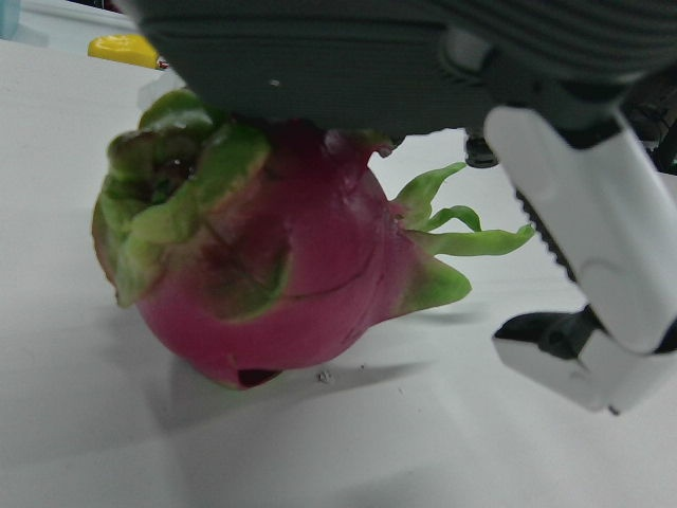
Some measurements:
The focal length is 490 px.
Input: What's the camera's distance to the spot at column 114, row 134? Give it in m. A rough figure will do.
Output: approx. 0.36 m
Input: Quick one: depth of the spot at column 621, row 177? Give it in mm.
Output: approx. 78 mm
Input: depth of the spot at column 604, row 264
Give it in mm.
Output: approx. 83 mm
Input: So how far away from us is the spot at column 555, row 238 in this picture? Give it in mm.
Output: approx. 89 mm
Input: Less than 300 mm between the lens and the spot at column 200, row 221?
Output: yes
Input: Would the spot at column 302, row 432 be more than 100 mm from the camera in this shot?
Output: yes
